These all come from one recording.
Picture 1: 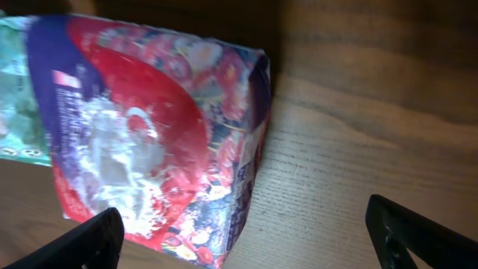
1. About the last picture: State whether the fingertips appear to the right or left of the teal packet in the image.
right
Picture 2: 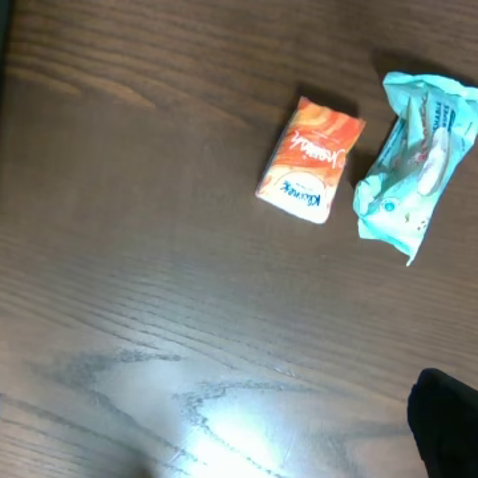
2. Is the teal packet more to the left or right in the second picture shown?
right
